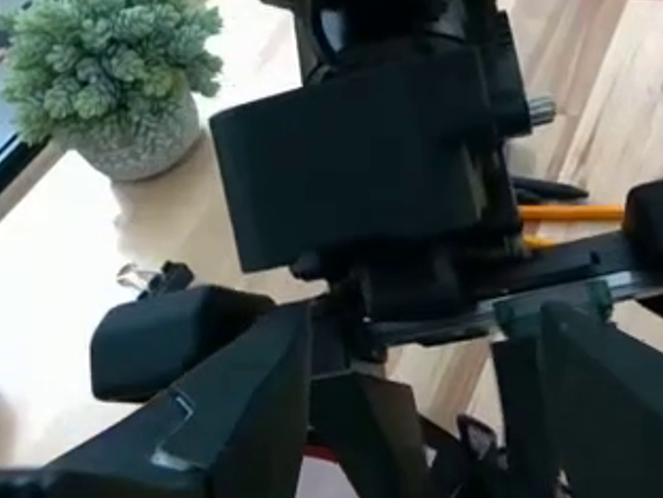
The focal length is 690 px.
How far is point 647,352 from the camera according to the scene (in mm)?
83

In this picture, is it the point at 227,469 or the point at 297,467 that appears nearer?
the point at 227,469

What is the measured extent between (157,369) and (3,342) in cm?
32.5

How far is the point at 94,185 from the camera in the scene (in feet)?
1.74

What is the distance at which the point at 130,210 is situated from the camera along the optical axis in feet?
1.65

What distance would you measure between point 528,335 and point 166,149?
0.37 meters

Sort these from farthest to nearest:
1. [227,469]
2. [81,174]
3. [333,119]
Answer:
[81,174] → [333,119] → [227,469]

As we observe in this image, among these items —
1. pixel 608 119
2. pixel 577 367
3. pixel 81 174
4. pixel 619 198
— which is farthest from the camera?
pixel 81 174

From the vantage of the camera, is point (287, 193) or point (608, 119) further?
point (608, 119)

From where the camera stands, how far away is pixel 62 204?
1.732ft

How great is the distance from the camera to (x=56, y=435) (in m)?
0.40

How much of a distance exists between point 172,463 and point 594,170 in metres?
0.41

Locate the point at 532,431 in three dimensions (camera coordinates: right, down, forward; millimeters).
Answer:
(48, 43, 163)

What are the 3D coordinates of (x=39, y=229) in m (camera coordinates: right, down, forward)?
(-0.213, -0.015, 0.515)

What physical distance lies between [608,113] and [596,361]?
0.41m

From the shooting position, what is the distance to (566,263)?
156 mm

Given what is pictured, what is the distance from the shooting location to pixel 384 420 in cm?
16.6

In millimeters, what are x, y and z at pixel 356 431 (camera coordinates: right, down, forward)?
(6, 43, 166)

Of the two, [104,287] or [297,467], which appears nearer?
[297,467]

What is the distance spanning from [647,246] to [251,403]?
10.9cm

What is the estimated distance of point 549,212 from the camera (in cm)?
40.4

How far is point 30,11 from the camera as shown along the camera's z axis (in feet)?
1.43

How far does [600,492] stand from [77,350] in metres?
0.40
